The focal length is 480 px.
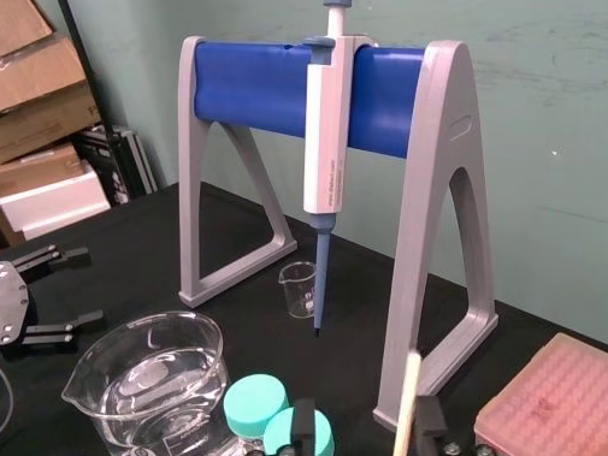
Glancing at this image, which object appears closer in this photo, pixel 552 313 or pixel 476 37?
pixel 476 37

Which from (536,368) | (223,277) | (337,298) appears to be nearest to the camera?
(536,368)

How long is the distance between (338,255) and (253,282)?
0.114 meters

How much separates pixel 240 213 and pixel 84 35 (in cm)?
135.7

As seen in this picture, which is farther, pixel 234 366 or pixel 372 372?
pixel 234 366

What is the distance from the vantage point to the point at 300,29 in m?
0.933

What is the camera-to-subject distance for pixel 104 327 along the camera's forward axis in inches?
15.88

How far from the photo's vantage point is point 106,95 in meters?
1.839

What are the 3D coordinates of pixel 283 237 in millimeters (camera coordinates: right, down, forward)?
(-26, 13, 618)

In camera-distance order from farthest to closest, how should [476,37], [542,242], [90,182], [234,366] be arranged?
[90,182] → [542,242] → [476,37] → [234,366]

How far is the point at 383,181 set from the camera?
925 millimetres

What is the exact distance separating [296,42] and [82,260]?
0.671 metres

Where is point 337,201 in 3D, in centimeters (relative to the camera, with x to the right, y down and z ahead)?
(2.5, -1.9, 34.5)

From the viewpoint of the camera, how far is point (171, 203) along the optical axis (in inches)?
32.25

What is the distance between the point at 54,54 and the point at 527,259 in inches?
62.72

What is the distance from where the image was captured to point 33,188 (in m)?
1.666

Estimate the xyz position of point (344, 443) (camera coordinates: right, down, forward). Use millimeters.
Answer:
(32, 169, 361)

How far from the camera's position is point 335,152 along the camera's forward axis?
0.331 metres

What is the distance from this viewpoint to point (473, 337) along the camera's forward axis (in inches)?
16.49

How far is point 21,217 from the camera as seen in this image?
63.83 inches

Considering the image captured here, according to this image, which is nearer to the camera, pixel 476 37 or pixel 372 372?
pixel 372 372

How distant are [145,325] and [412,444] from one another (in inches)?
8.55

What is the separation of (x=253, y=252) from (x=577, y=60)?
48.5 centimetres
